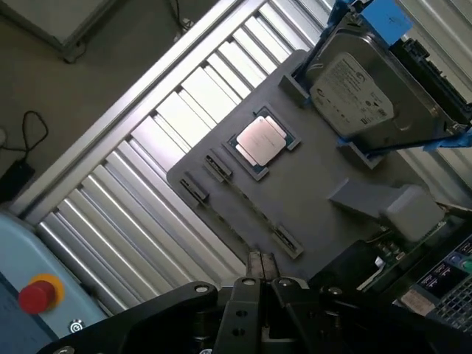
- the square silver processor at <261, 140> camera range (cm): 30.4
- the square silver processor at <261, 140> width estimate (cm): 4.9
